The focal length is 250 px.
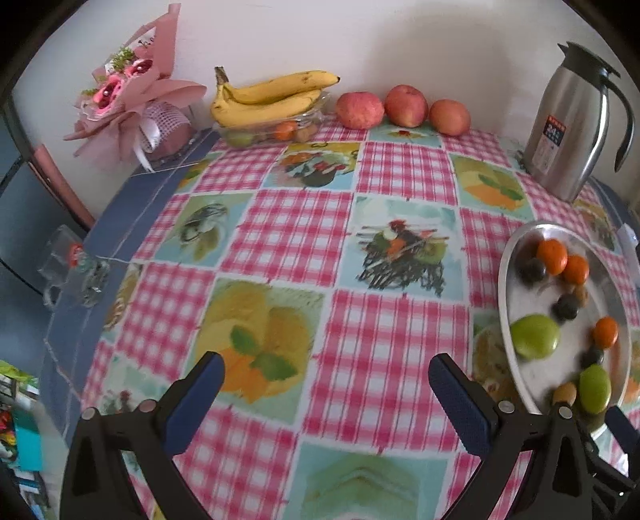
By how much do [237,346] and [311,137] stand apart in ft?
1.077

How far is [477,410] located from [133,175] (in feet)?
2.328

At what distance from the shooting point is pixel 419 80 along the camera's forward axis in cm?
30.0

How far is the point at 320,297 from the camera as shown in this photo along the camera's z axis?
0.214 m

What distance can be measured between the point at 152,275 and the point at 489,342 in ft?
1.217

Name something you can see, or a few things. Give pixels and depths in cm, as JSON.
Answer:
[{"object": "bananas", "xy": [268, 96], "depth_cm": 31.3}]

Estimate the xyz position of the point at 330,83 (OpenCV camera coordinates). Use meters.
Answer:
(0.009, -0.317, 0.298)

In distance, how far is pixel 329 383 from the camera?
0.582 feet

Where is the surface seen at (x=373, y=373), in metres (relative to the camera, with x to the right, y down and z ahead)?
(0.038, 0.070, 0.177)

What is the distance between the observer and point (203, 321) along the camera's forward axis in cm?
21.6

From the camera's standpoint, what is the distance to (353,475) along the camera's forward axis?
0.138 m

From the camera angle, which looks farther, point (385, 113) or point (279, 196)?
point (385, 113)

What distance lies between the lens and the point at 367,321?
0.650 feet

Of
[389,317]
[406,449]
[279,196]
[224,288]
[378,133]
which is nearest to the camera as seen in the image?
[406,449]

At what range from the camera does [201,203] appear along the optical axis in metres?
0.304

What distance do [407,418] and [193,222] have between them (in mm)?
327

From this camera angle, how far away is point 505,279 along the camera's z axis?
0.163 meters

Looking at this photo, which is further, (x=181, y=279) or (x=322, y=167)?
(x=322, y=167)
